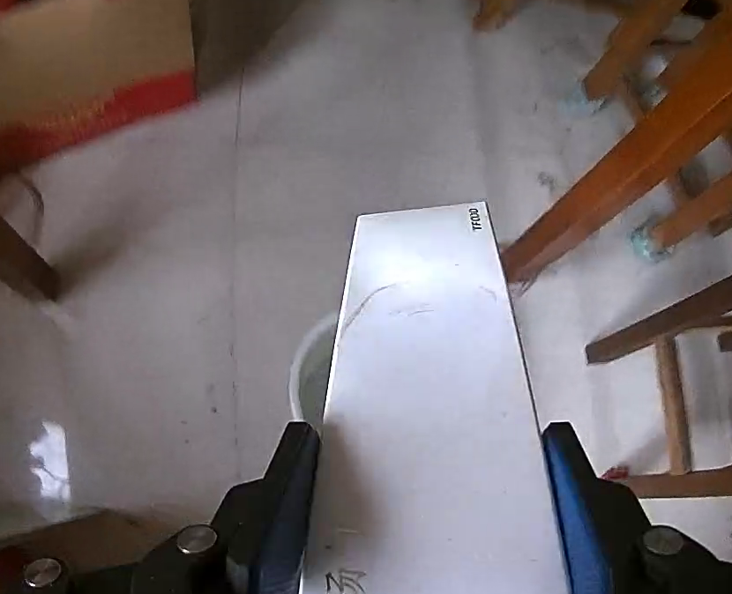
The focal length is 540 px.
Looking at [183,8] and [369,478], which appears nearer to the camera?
[369,478]

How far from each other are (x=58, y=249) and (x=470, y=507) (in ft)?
2.44

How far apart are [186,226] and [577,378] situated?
0.60 m

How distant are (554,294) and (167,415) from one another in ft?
1.88

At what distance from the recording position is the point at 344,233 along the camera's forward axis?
29.73 inches

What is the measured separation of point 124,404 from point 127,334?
91 millimetres

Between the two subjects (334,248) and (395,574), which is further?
(334,248)

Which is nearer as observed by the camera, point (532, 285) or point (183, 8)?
point (183, 8)

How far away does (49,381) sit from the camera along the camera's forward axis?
0.62 m

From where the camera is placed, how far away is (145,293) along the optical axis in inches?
26.85

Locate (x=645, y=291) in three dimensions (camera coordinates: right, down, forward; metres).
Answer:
(0.461, -0.010, 0.814)

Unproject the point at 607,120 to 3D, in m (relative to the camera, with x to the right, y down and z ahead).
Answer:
(0.452, -0.341, 0.919)

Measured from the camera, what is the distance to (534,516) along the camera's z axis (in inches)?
3.78

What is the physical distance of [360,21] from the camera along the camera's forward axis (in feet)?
2.90

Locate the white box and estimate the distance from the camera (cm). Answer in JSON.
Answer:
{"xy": [431, 439], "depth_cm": 11.6}

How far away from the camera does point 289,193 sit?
2.492ft

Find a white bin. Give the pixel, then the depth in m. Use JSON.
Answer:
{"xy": [312, 364], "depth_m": 0.551}

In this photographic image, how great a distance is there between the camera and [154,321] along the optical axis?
67.3 cm

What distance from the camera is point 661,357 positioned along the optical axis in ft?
1.91
